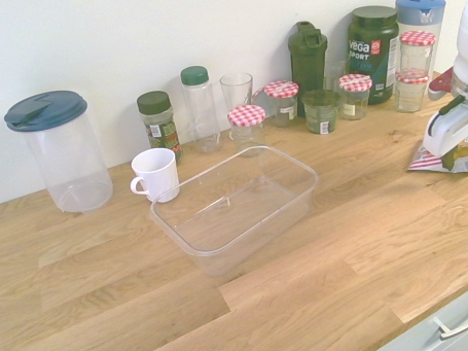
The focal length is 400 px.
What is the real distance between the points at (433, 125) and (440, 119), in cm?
1.4
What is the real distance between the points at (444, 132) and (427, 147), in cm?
5.2
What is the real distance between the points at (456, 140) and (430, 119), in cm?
6.4
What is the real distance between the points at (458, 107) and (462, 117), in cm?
1.7
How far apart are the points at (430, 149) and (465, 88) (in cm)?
11.2
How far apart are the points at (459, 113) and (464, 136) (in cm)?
6.1
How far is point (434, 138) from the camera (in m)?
0.627
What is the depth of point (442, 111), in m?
0.596
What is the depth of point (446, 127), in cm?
60.4
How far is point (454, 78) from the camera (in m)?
0.597
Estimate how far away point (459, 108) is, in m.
0.613
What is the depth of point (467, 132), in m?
0.649
